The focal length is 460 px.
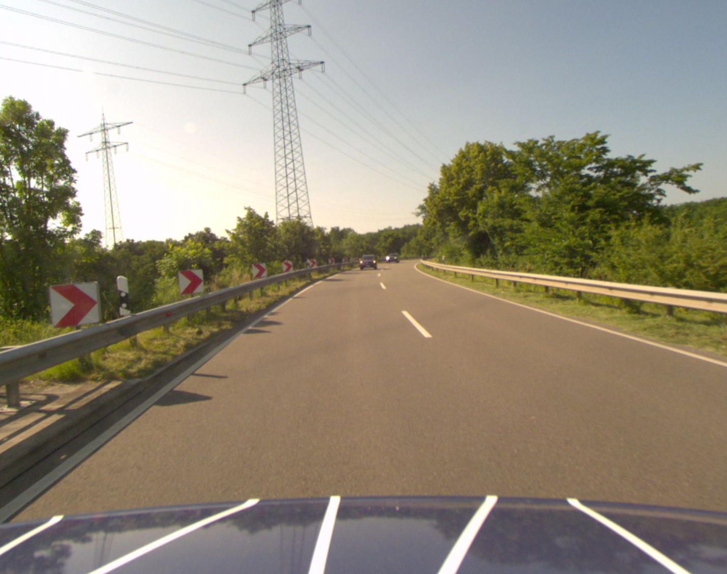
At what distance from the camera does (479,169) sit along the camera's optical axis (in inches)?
1247

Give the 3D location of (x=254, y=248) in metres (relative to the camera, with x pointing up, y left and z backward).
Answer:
(2.37, 6.72, -27.94)

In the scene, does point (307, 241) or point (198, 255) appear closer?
point (198, 255)

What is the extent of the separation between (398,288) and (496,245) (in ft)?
45.9

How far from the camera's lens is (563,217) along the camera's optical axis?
1922 centimetres

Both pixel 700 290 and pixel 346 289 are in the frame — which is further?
pixel 346 289

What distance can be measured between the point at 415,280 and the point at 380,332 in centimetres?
1539

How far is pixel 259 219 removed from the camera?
92.2 feet

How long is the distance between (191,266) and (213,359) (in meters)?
12.5

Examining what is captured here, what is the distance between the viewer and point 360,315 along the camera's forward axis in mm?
12145

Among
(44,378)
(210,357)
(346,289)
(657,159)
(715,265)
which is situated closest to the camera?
(44,378)

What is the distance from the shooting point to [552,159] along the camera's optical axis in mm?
21923

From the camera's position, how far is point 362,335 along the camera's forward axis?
9.25 meters

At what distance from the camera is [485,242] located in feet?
113

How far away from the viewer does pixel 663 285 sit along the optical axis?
14.8 metres

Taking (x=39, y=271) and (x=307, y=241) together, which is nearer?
(x=39, y=271)

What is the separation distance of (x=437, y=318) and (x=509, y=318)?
64.7 inches

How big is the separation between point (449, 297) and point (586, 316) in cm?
591

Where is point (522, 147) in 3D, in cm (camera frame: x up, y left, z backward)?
(709, -801, -2372)

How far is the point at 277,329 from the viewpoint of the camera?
1047 centimetres

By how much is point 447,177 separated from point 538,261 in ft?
52.5

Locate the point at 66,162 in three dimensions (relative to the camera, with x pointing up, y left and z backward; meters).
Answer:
(4.16, 9.93, -14.73)

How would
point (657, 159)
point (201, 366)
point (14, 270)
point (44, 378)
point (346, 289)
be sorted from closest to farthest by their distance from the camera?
point (44, 378) < point (201, 366) < point (14, 270) < point (346, 289) < point (657, 159)
